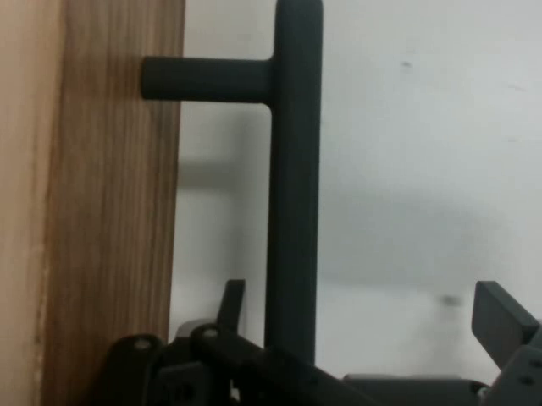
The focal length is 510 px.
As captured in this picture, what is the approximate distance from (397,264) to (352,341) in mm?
37

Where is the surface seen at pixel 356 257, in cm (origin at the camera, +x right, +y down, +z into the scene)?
(3.6, 2.4, 21.8)

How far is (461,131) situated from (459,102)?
1.2 cm

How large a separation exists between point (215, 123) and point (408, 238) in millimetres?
97

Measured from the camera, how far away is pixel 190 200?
223 millimetres

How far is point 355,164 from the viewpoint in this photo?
221 millimetres

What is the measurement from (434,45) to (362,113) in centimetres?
4.3

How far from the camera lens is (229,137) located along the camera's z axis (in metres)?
0.224

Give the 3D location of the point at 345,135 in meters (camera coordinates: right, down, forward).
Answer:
(0.032, -0.029, 0.222)

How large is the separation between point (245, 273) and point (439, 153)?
97mm

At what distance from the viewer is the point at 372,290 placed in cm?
21.6

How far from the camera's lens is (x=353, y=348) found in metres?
0.215

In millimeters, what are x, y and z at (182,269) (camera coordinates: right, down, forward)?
(-38, 29, 220)

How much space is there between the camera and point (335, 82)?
22.5 centimetres

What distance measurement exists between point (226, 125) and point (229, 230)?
46 mm

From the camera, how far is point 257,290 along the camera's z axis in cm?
21.7

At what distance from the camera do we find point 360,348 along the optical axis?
21.5 cm

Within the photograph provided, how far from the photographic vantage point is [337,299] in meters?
0.217
